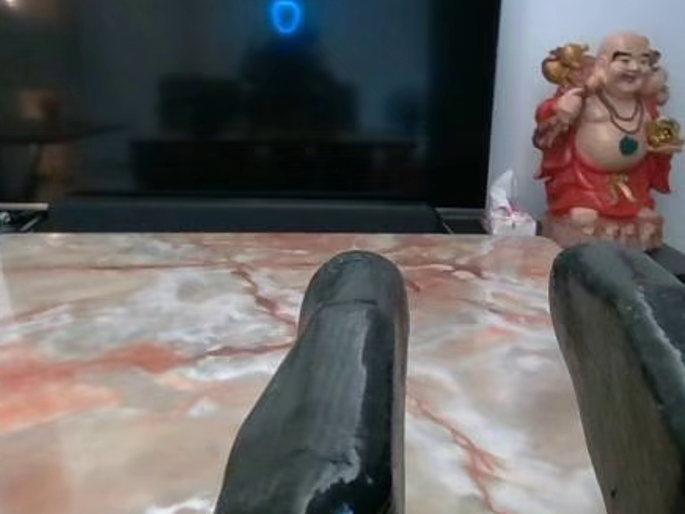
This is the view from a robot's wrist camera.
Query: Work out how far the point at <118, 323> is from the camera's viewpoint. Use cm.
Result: About 52.7 centimetres
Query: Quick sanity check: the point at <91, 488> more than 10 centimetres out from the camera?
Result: Yep
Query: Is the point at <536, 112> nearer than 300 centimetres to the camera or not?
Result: Yep
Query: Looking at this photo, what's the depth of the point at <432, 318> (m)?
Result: About 0.529 metres
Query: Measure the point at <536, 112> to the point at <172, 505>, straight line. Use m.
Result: About 1.181 metres
